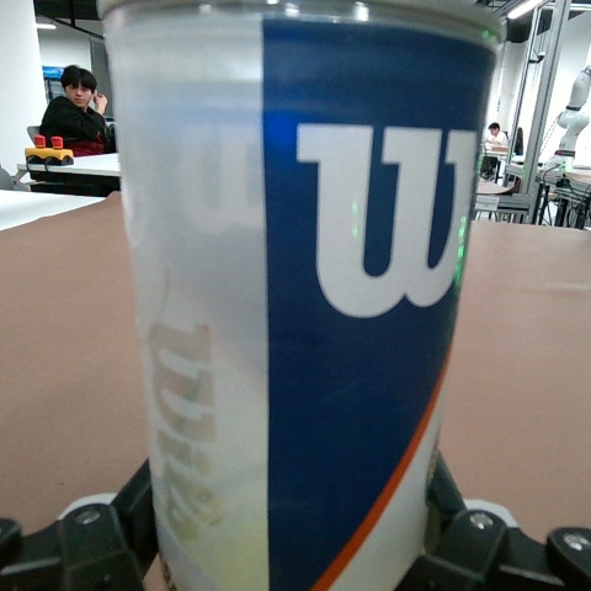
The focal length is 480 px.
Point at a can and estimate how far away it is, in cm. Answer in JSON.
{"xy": [301, 297], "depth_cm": 7.3}
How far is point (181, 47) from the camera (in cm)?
6.4
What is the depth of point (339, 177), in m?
0.068
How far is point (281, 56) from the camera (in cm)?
6.2
